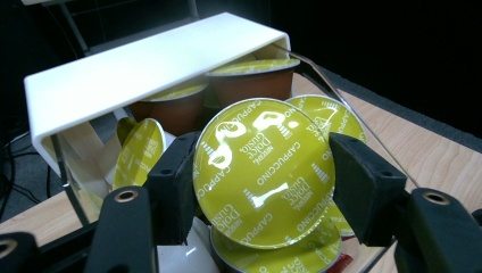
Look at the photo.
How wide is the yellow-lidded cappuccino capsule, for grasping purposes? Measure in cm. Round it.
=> 5cm
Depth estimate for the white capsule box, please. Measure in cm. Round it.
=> 13cm
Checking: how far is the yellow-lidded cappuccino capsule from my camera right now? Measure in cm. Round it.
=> 8cm
